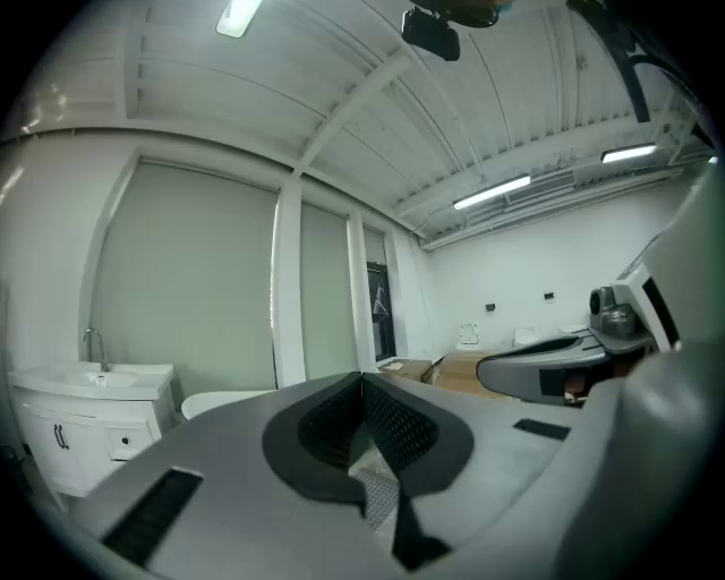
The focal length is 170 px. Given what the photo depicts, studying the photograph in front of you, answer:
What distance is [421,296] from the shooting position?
3.144m

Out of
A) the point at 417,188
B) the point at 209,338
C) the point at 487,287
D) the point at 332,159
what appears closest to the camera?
the point at 209,338

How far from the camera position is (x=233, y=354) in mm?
1174

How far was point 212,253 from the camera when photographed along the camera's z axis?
116.2 cm

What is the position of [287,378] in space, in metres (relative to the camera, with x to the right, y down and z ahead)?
(-0.641, 0.758, 1.308)

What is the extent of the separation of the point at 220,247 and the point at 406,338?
261.9 cm

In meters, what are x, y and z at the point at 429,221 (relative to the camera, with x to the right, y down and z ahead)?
(1.376, -1.409, 3.158)

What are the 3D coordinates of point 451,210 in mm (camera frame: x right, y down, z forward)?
(1681, -1521, 2799)

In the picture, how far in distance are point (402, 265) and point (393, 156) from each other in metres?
1.679

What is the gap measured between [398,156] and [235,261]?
2.145 m

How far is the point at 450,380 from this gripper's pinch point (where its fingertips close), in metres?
1.444

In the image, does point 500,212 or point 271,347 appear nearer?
point 271,347

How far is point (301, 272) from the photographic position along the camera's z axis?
176.0 centimetres

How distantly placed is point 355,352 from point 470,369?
132.5 centimetres

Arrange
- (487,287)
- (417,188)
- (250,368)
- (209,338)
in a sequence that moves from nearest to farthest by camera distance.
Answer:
(209,338) < (250,368) < (417,188) < (487,287)

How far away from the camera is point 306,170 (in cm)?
161.2

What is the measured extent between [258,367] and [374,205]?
250.5 centimetres

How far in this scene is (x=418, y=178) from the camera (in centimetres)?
211.4

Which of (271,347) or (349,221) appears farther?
(349,221)

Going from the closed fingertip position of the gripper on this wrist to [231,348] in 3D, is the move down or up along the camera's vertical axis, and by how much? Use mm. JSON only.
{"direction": "down", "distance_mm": 419}

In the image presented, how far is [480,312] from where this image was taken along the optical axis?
2.959 m

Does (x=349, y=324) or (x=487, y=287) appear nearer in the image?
(x=349, y=324)

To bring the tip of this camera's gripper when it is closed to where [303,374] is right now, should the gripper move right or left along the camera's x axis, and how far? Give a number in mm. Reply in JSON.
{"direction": "left", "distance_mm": 539}

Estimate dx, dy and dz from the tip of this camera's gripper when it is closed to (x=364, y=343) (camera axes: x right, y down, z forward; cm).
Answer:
(2.4, 59.3, 192.6)

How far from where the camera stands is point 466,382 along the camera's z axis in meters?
1.108

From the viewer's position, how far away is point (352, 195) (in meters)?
2.133

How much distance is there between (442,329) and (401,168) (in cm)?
311.9
